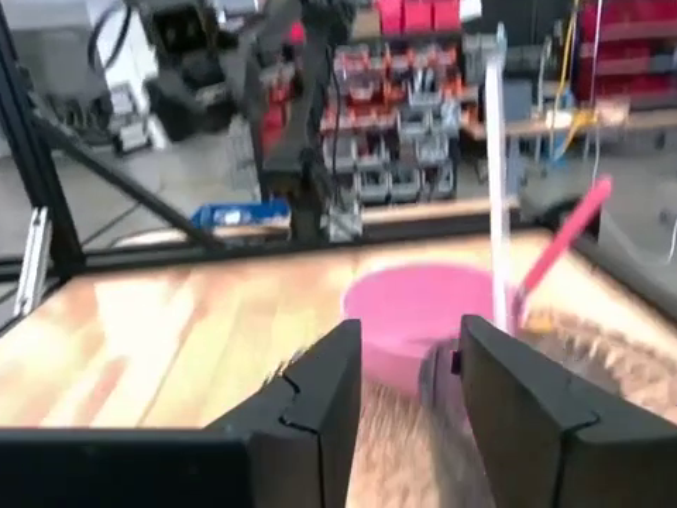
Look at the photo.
**Question:** Okay, the cup at pixel (442, 370) versus the surface at (540, 294): which one's closer to the camera?
**Answer:** The cup at pixel (442, 370).

**Question:** Distance between the surface at (148, 342) and the cup at pixel (442, 370) please
**Answer:** 38.5 cm.

**Question:** Could you estimate how far the surface at (336, 395) is from the camera?
**Answer:** 6.9 cm.

**Question:** From the camera, how far is the surface at (240, 98)?
**Answer:** 37.2 cm.

**Question:** Find which of the surface at (423, 110) and the surface at (332, 453) lies farther from the camera.
**Answer:** The surface at (423, 110).

**Question:** When you look at this photo, can you tell me which of the two, the surface at (618, 218) or the surface at (148, 342), is positioned farther away from the camera that took it?
**Answer:** The surface at (618, 218).

